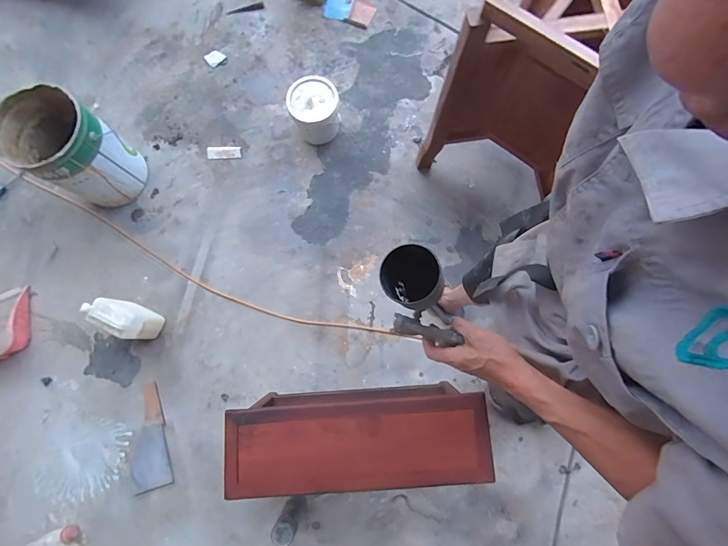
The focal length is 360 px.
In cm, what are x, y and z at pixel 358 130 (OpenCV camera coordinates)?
(-2.3, -56.9, 144.4)

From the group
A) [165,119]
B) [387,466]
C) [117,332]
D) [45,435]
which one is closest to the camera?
[387,466]

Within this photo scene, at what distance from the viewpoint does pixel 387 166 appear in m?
1.418

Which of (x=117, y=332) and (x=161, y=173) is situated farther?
(x=161, y=173)

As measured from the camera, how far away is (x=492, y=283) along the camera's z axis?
0.556 m

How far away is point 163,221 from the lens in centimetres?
140.8

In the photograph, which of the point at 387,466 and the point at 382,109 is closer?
the point at 387,466

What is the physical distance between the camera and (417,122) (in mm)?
1440

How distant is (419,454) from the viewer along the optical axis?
93.5 centimetres

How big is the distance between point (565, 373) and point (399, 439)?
62.4 cm

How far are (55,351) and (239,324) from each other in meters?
0.658

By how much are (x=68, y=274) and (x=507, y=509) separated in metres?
1.771

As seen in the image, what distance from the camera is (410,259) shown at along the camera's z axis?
472mm

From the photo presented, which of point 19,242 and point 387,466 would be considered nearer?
point 387,466

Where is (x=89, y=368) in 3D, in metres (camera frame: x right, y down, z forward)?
(-0.981, 0.343, 1.298)

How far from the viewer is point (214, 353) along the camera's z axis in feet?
4.282

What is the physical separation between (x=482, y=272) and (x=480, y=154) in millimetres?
680

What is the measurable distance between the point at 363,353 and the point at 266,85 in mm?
1141

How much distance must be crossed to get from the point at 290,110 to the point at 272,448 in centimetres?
109.1

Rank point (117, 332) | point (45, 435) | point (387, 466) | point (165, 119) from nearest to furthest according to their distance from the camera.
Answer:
point (387, 466) < point (117, 332) < point (45, 435) < point (165, 119)

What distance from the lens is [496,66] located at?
3.165 feet

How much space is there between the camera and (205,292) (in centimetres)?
134.4

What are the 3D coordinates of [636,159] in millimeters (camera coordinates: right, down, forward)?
(158, -66, 210)
